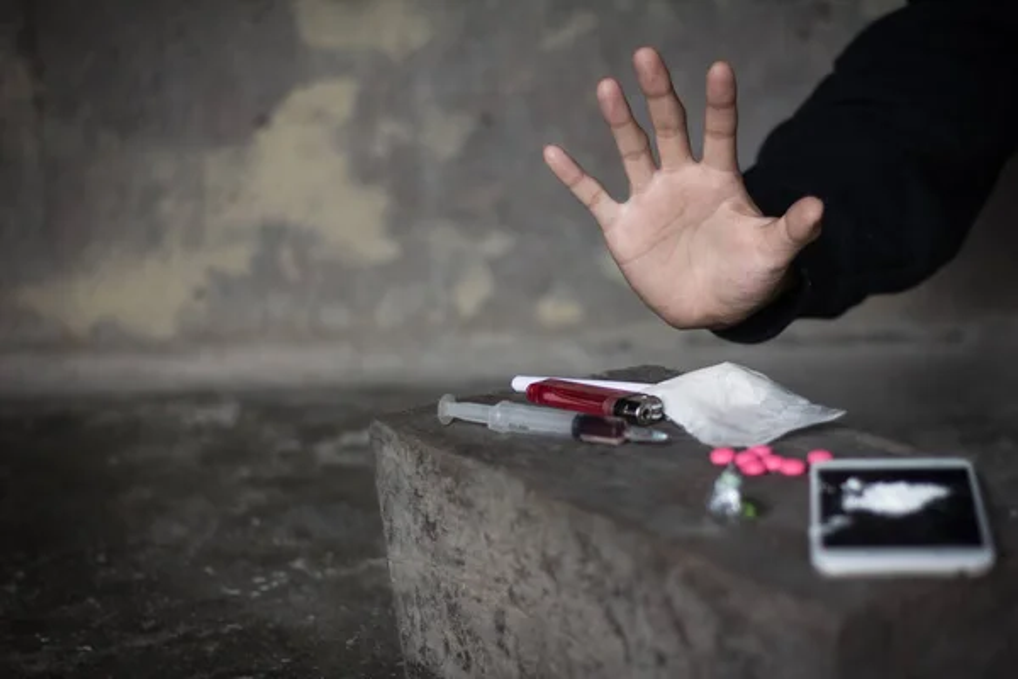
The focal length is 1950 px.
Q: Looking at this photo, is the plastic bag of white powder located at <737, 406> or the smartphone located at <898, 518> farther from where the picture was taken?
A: plastic bag of white powder
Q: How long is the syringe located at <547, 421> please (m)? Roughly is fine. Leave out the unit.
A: 0.12
